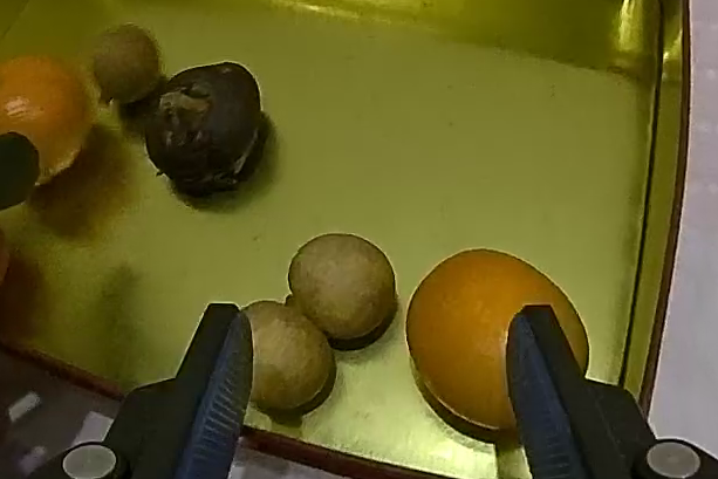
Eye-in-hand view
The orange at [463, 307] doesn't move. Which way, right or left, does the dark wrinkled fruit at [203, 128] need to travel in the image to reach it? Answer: right
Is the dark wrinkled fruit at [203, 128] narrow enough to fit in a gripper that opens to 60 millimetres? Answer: yes
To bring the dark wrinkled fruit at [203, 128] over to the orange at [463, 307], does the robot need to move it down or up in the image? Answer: down
